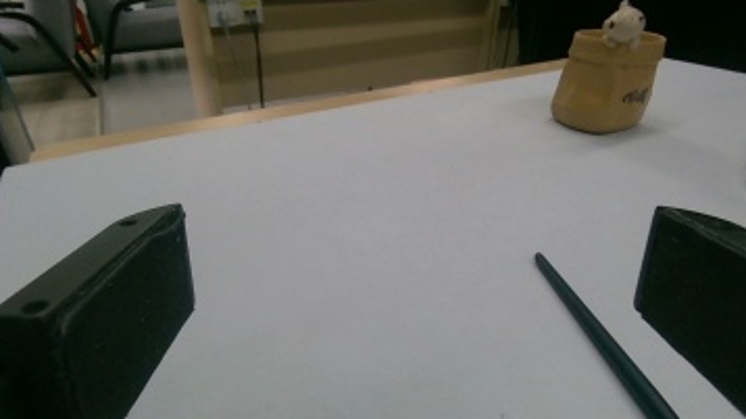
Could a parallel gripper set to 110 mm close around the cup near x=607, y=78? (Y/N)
Y

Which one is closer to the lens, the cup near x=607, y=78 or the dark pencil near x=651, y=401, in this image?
The dark pencil

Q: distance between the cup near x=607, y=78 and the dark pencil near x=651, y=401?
Approximately 29.7 cm

